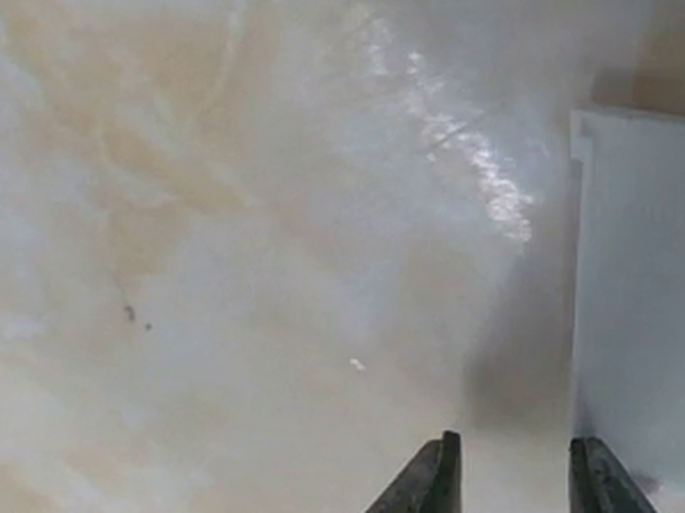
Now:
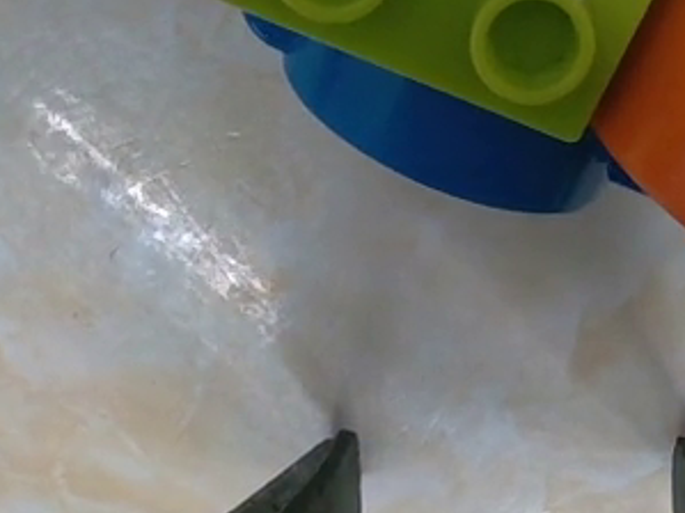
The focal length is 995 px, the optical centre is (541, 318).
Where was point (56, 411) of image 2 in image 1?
[96, 55]
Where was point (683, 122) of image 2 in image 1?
out of view
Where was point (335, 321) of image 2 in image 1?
out of view
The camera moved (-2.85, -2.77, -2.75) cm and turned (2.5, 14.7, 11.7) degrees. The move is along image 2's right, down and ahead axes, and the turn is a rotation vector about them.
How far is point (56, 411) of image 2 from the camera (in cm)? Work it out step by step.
Same point in image 1: (96, 55)
Lens distortion: small
With the camera's turn undone = (96, 55) rotated by (-2.5, -14.7, -11.7) degrees = (-302, 199)
Shift in x = -302 - 56 = -358 px
Pixels from centre = -302 - 541 = -843 px
Depth = (focal length * move right - pixels from centre * move ahead) / shift = (995 * (-2.85) - (-843) * (-2.75)) / (-358) = (-2835.75 - 2318.25) / (-358) = -5154 / (-358) = 14.4 cm
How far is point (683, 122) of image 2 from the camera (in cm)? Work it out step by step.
Same point in image 1: out of view, so can't triangulate
Depth ~ 7.8 cm
